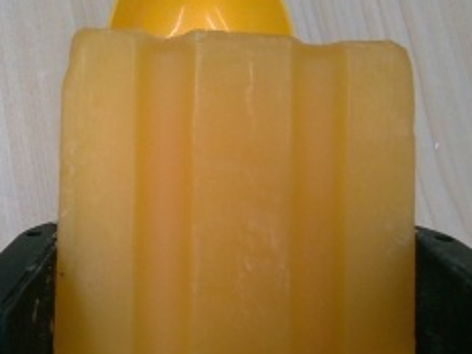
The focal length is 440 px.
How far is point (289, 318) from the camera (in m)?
0.08
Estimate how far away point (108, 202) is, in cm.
8.1
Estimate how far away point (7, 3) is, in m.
0.21
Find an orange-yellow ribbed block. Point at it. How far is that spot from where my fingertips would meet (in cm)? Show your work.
Where the fingertips would meet: at (221, 247), depth ≈ 11.2 cm
Orange-yellow ribbed block: at (237, 298), depth ≈ 7.8 cm
Ahead = object depth - fingertip depth = 7.8 - 11.2 = -3.4 cm
Right of the fingertips ≈ 0.0 cm
Down from the fingertips ≈ 0.7 cm
Distance = sqrt(ahead^2 + right^2 + down^2) = sqrt((-3.4)^2 + 0.0^2 + 0.7^2) = 3.5 cm
